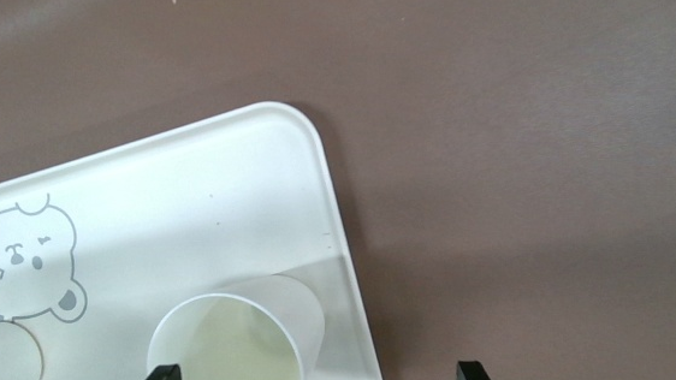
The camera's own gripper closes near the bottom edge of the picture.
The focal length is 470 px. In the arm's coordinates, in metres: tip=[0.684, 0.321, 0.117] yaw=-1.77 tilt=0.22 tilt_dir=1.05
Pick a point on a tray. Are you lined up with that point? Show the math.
Tray: at (98, 242)
Spot straight below the gripper: (371, 290)
Error right in the image ≈ -0.185 m
Error up in the image ≈ 0.027 m
Image right, in the arm's axes = (cos(yaw), sin(yaw)) = (cos(-1.77), sin(-1.77)) = (-0.198, -0.980)
Image up, in the arm's axes = (-sin(yaw), cos(yaw)) = (0.980, -0.198)
Move = error right × image right + error up × image up = -0.185 × (-0.198, -0.980) + 0.027 × (0.980, -0.198) = (0.063, 0.176) m
Target = tip + move = (0.684, 0.321) + (0.063, 0.176) = (0.747, 0.497) m
Distance to move = √(0.063² + 0.176²) = 0.187 m
Lined up (within 0.02 m)? 0.187 ≥ 0.02, so no
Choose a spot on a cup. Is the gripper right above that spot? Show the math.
Cup: at (244, 344)
Spot straight below the gripper: (371, 290)
Error right in the image ≈ -0.081 m
Error up in the image ≈ -0.036 m
Image right, in the arm's axes = (cos(yaw), sin(yaw)) = (cos(-1.77), sin(-1.77)) = (-0.198, -0.980)
Image up, in the arm's axes = (-sin(yaw), cos(yaw)) = (0.980, -0.198)
Move = error right × image right + error up × image up = -0.081 × (-0.198, -0.980) + (-0.036) × (0.980, -0.198) = (-0.019, 0.087) m
Target = tip + move = (0.684, 0.321) + (-0.019, 0.087) = (0.665, 0.408) m
Distance to move = √((-0.019)² + 0.087²) = 0.089 m
Lined up (within 0.02 m)? 0.089 ≥ 0.02, so no
